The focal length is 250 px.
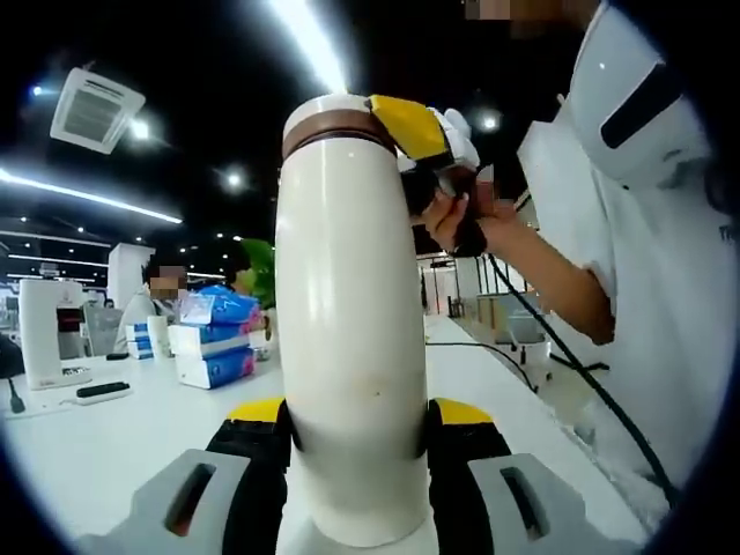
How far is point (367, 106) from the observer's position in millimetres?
87

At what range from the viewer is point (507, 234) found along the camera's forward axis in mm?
233

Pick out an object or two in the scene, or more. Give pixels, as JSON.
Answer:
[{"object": "tall cream cylindrical water cup", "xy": [350, 335]}]

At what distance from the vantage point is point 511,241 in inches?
9.25

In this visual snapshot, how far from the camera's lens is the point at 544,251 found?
23.8cm
